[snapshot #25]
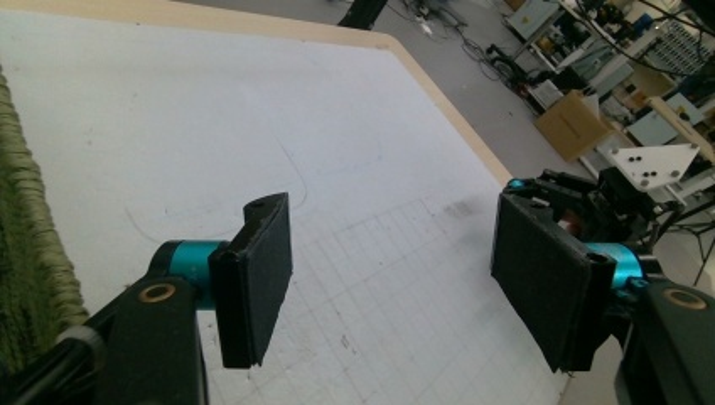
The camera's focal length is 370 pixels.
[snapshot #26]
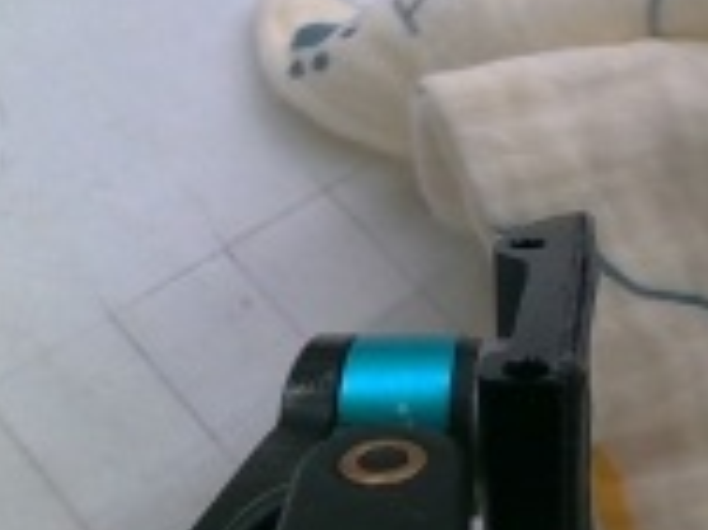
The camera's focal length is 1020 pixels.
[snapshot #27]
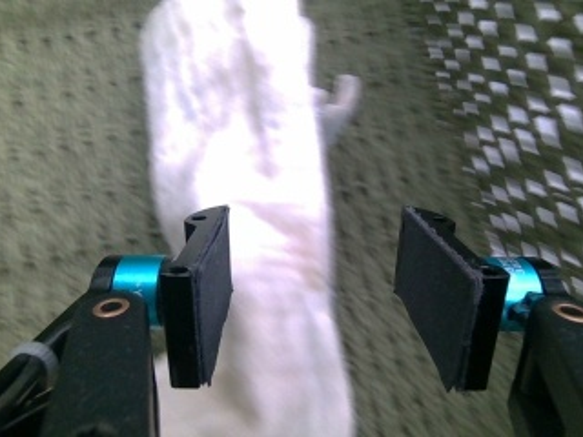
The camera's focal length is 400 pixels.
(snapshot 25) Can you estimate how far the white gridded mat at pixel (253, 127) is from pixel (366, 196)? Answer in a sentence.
The estimated distance from the white gridded mat at pixel (253, 127) to pixel (366, 196) is 13 centimeters.

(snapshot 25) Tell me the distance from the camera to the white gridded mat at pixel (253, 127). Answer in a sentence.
Looking through the camera, the white gridded mat at pixel (253, 127) is about 34 centimeters away.

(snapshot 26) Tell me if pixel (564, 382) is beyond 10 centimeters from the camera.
No

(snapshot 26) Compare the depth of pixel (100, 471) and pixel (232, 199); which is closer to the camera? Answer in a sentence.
Comparing pixel (100, 471) with pixel (232, 199), the nearer to the camera is pixel (100, 471).

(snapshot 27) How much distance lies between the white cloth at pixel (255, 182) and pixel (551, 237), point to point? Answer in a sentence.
The estimated distance from pixel (551, 237) to the white cloth at pixel (255, 182) is 11 centimeters.

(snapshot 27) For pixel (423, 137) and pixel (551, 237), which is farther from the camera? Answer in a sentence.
Comparing pixel (423, 137) with pixel (551, 237), the object at greater depth is pixel (423, 137).

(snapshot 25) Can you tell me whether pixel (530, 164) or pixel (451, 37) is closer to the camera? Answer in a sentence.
Depth-wise, of pixel (530, 164) and pixel (451, 37), the nearer is pixel (530, 164).

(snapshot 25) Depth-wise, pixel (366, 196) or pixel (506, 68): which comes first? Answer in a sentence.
Comparing pixel (366, 196) with pixel (506, 68), the nearer to the camera is pixel (366, 196).

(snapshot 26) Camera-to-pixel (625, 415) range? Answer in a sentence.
Along the camera's viewing axis, pixel (625, 415) is 14 centimeters out.

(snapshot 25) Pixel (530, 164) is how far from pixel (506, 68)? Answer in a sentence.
As the crow flies, pixel (506, 68) to pixel (530, 164) is 137 centimeters.

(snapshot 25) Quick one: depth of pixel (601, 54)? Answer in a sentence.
The picture puts pixel (601, 54) at a depth of 319 centimeters.

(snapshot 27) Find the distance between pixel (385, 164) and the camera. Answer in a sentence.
Pixel (385, 164) sits 18 centimeters from the camera.

